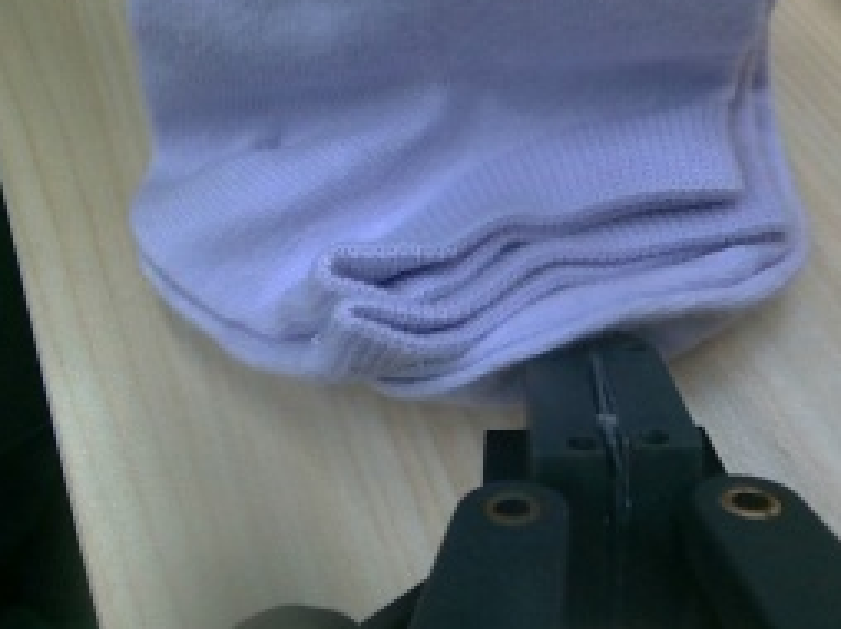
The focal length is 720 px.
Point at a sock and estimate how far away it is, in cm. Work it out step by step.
Pixel: (468, 180)
Edge pixels: (147, 173), (786, 173)
Apparent size = 786 − 147 = 639 px
True size ≈ 9.2 cm
Depth = focal length × true size ÷ apparent size = 720 × 9.2 ÷ 639 = 10.4 cm
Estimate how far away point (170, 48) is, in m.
0.10
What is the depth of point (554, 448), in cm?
6.8
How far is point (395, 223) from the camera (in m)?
0.10
